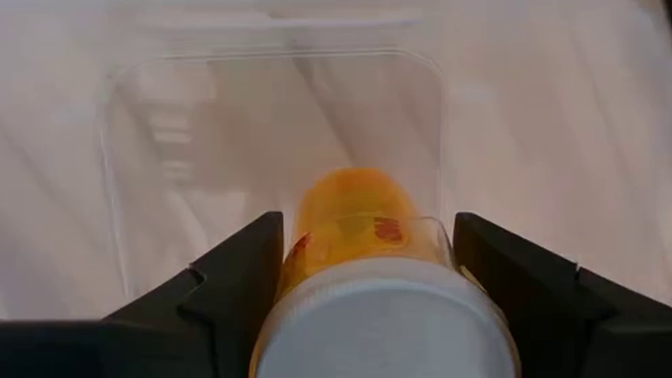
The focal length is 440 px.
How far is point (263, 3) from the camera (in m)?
0.145
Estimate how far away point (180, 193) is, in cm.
15.6
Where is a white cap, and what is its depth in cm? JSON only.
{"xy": [385, 327], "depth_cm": 7.4}
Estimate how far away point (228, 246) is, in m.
0.084
